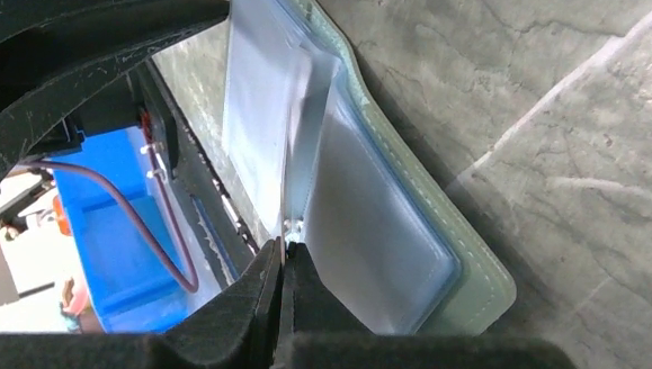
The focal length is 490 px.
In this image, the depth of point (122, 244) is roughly 63.1 cm.
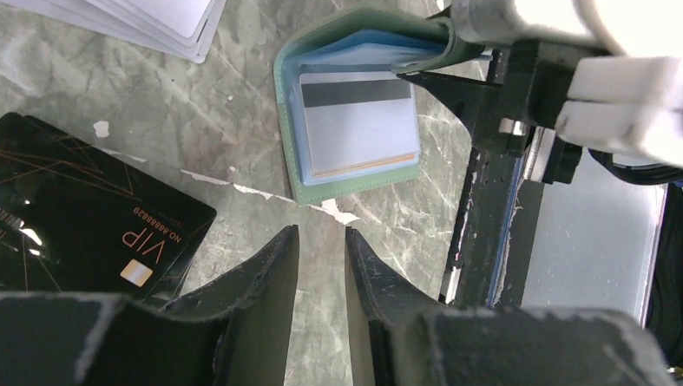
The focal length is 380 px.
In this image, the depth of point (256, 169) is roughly 20.4 cm.
